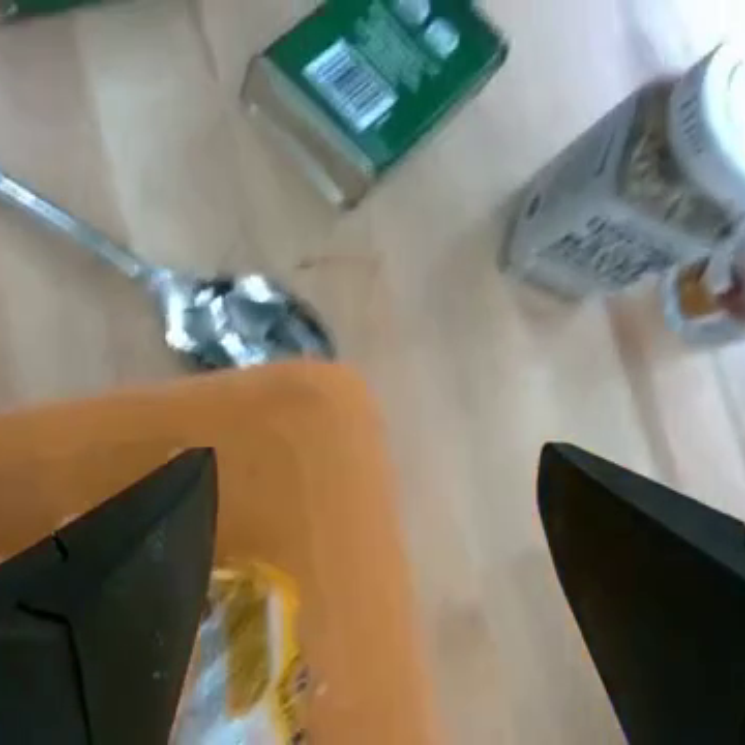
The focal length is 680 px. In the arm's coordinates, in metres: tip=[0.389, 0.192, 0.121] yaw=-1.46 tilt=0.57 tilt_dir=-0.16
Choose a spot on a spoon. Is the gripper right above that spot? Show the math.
Spoon: pixel (239, 323)
Spot straight below the gripper: (300, 490)
Offset right in the picture ≈ -0.023 m
Offset up in the picture ≈ 0.053 m
Picture right, in the arm's axes = (cos(yaw), sin(yaw)) = (cos(-1.46), sin(-1.46)) = (0.111, -0.994)
Picture up, in the arm's axes = (-sin(yaw), cos(yaw)) = (0.994, 0.111)
Move = offset right * picture right + offset up * picture up = -0.023 * (0.111, -0.994) + 0.053 * (0.994, 0.111) = (0.050, 0.029) m
New position = tip + move = (0.389, 0.192) + (0.050, 0.029) = (0.439, 0.221) m
Distance to move = sqrt(0.050^2 + 0.029^2) = 0.058 m
Lined up (within 0.02 m)? 0.058 >= 0.02, so no
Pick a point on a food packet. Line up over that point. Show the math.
Food packet: pixel (247, 681)
Spot straight below the gripper: (300, 490)
Offset right in the picture ≈ -0.019 m
Offset up in the picture ≈ -0.054 m
Picture right, in the arm's axes = (cos(yaw), sin(yaw)) = (cos(-1.46), sin(-1.46)) = (0.111, -0.994)
Picture up, in the arm's axes = (-sin(yaw), cos(yaw)) = (0.994, 0.111)
Move = offset right * picture right + offset up * picture up = -0.019 * (0.111, -0.994) + (-0.054) * (0.994, 0.111) = (-0.056, 0.013) m
New position = tip + move = (0.389, 0.192) + (-0.056, 0.013) = (0.333, 0.205) m
Distance to move = sqrt((-0.056)^2 + 0.013^2) = 0.057 m
Already lined up (within 0.02 m)? 0.057 >= 0.02, so no
